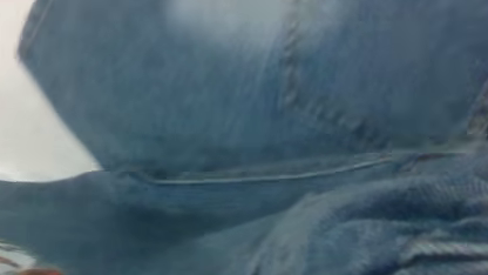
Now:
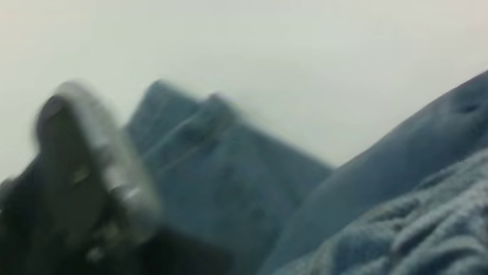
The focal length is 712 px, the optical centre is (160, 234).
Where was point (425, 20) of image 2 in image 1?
out of view
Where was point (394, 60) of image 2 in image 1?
out of view
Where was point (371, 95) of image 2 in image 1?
out of view
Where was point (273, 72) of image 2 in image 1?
out of view
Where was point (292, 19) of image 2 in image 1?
out of view
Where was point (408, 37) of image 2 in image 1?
out of view
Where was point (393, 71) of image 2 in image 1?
out of view
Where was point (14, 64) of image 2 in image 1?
out of view
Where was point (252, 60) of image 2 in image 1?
out of view
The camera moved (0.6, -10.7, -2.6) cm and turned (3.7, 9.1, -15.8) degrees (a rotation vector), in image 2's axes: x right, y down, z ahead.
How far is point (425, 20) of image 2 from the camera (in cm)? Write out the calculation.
Match in image 1: out of view, so can't triangulate
Depth by eye ≈ 38.6 cm
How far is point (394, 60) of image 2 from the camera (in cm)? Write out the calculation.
Match in image 1: out of view, so can't triangulate
Depth by eye ≈ 38.7 cm
